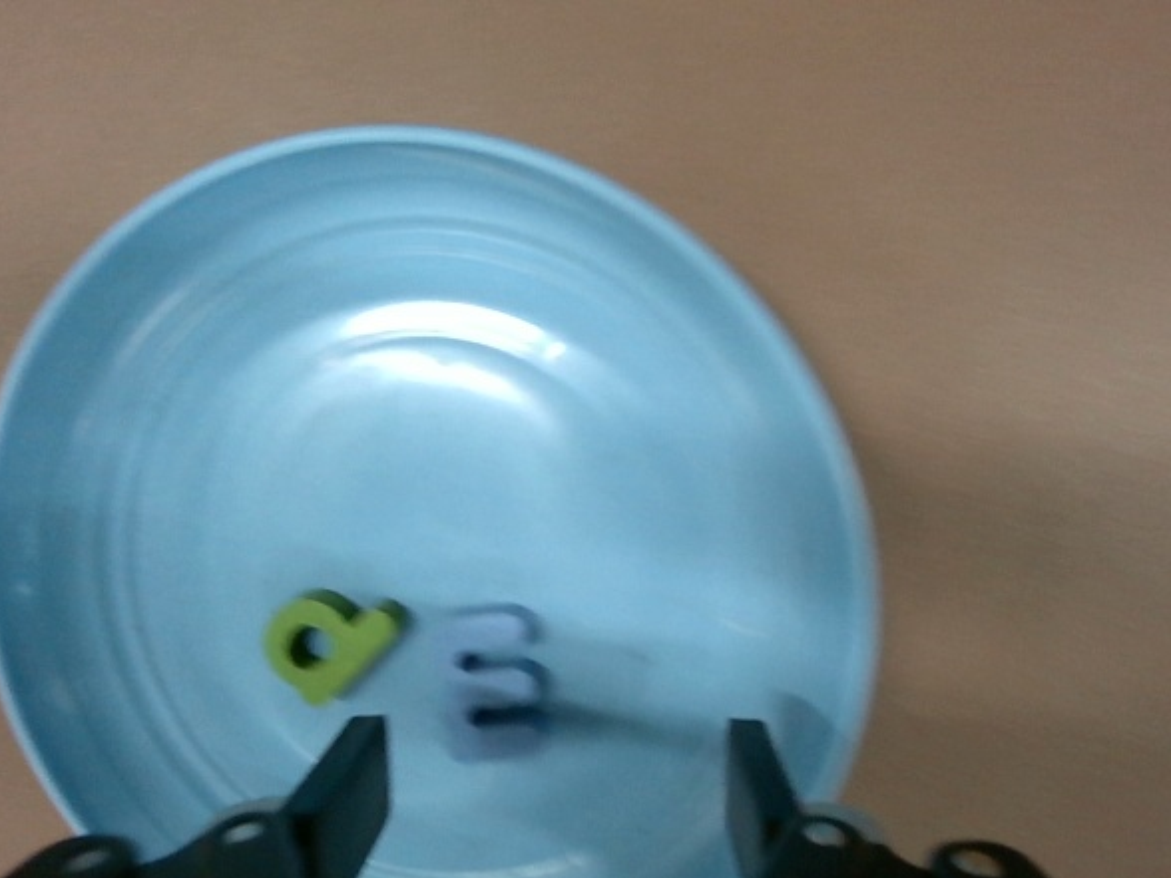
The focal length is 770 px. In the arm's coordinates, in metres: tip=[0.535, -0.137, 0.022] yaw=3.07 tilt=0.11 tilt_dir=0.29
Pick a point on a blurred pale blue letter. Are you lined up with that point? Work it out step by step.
Blurred pale blue letter: at (496, 687)
Spot straight below the gripper: (571, 728)
Offset right in the picture ≈ -0.016 m
Offset up in the picture ≈ 0.013 m
Picture right, in the arm's axes = (cos(yaw), sin(yaw)) = (cos(3.07), sin(3.07)) = (-0.997, 0.072)
Picture up, in the arm's axes = (-sin(yaw), cos(yaw)) = (-0.072, -0.997)
Move = offset right × picture right + offset up × picture up = -0.016 × (-0.997, 0.072) + 0.013 × (-0.072, -0.997) = (0.015, -0.014) m
Goal = tip + move = (0.535, -0.137) + (0.015, -0.014) = (0.550, -0.151) m
Length of the move = √(0.015² + (-0.014)²) = 0.021 m
Lined up (within 0.02 m)? 0.021 ≥ 0.02, so no
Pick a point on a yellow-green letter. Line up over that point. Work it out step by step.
Yellow-green letter: at (329, 644)
Spot straight below the gripper: (571, 728)
Offset right in the picture ≈ -0.059 m
Offset up in the picture ≈ 0.022 m
Picture right, in the arm's axes = (cos(yaw), sin(yaw)) = (cos(3.07), sin(3.07)) = (-0.997, 0.072)
Picture up, in the arm's axes = (-sin(yaw), cos(yaw)) = (-0.072, -0.997)
Move = offset right × picture right + offset up × picture up = -0.059 × (-0.997, 0.072) + 0.022 × (-0.072, -0.997) = (0.057, -0.026) m
Goal = tip + move = (0.535, -0.137) + (0.057, -0.026) = (0.592, -0.163) m
Length of the move = √(0.057² + (-0.026)²) = 0.063 m
Lined up to begin with (within 0.02 m)? 0.063 ≥ 0.02, so no
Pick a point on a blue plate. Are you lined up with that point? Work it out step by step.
Blue plate: at (461, 359)
Spot straight below the gripper: (571, 728)
Offset right in the picture ≈ -0.022 m
Offset up in the picture ≈ 0.090 m
Picture right, in the arm's axes = (cos(yaw), sin(yaw)) = (cos(3.07), sin(3.07)) = (-0.997, 0.072)
Picture up, in the arm's axes = (-sin(yaw), cos(yaw)) = (-0.072, -0.997)
Move = offset right × picture right + offset up × picture up = -0.022 × (-0.997, 0.072) + 0.090 × (-0.072, -0.997) = (0.015, -0.091) m
Goal = tip + move = (0.535, -0.137) + (0.015, -0.091) = (0.550, -0.228) m
Length of the move = √(0.015² + (-0.091)²) = 0.092 m
Lined up (within 0.02 m)? 0.092 ≥ 0.02, so no
